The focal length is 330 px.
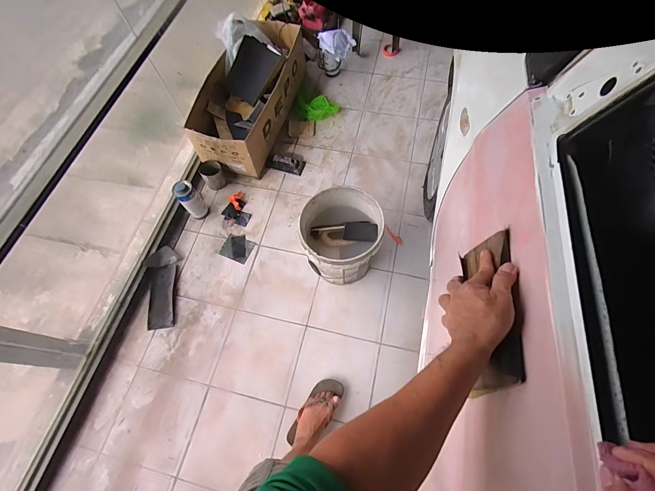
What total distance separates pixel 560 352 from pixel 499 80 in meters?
0.89

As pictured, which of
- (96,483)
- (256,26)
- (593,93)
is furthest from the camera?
(256,26)

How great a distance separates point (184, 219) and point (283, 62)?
912 millimetres

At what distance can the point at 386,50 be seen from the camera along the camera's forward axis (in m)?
2.07

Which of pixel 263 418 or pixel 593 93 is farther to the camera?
pixel 263 418

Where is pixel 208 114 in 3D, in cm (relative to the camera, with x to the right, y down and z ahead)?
(-58.0, -64.0, 159.6)

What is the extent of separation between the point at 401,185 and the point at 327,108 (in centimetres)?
63.3

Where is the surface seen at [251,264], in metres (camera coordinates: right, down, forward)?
(-0.344, 0.084, 1.476)

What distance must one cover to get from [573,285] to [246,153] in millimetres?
1345

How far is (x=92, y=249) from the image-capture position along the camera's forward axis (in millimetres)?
2334

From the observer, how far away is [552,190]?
45.3 centimetres

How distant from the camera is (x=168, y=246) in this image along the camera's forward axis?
154.3 centimetres

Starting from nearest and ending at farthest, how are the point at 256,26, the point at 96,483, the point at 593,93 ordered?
the point at 593,93 → the point at 96,483 → the point at 256,26

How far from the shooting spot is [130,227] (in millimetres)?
2396

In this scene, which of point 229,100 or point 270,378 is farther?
point 229,100

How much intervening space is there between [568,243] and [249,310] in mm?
1206

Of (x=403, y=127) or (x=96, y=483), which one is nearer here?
(x=96, y=483)

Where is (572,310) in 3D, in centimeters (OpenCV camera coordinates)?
(27.3, 7.3, 36.4)

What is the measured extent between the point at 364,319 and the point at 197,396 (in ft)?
2.38

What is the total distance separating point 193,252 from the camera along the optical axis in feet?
5.04

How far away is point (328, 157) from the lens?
5.684 feet

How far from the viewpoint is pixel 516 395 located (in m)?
0.38

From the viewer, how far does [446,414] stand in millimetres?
346
